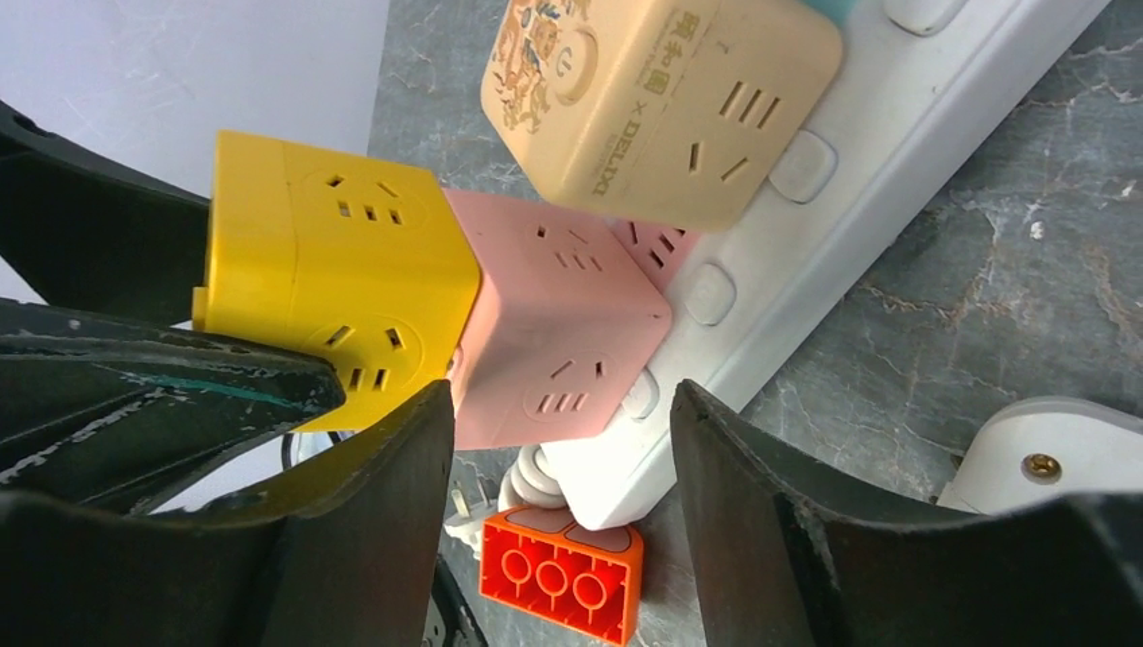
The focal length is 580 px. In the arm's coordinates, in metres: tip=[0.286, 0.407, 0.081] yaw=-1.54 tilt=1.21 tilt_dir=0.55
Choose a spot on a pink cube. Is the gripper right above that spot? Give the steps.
Pink cube: at (569, 320)
Where the gripper would land: (738, 383)
Offset right in the picture ≈ -0.001 m
Offset up in the picture ≈ 0.018 m
Picture right, in the arm's axes = (cos(yaw), sin(yaw)) = (cos(-1.54), sin(-1.54)) = (0.031, -1.000)
Picture up, in the arm's axes = (-sin(yaw), cos(yaw)) = (1.000, 0.031)
Move = offset right · picture right + offset up · picture up = -0.001 · (0.031, -1.000) + 0.018 · (1.000, 0.031) = (0.018, 0.002) m
New position = tip + move = (0.286, 0.407) + (0.018, 0.002) = (0.304, 0.409) m
Length of the move = √(0.018² + 0.002²) = 0.018 m
Lined up (within 0.02 m)? 0.018 < 0.02, so yes
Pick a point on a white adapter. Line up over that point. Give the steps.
White adapter: at (649, 95)
Where the gripper would land: (738, 383)
Offset right in the picture ≈ 0.043 m (measured in the arm's xy plane; from this camera angle, the point appears left of the landing spot)
Offset up in the picture ≈ 0.059 m
Picture right, in the arm's axes = (cos(yaw), sin(yaw)) = (cos(-1.54), sin(-1.54)) = (0.031, -1.000)
Picture up, in the arm's axes = (-sin(yaw), cos(yaw)) = (1.000, 0.031)
Move = offset right · picture right + offset up · picture up = 0.043 · (0.031, -1.000) + 0.059 · (1.000, 0.031) = (0.060, -0.041) m
New position = tip + move = (0.286, 0.407) + (0.060, -0.041) = (0.346, 0.366) m
Length of the move = √(0.060² + (-0.041)²) = 0.073 m
Lined up before moving (within 0.02 m)? 0.073 ≥ 0.02, so no
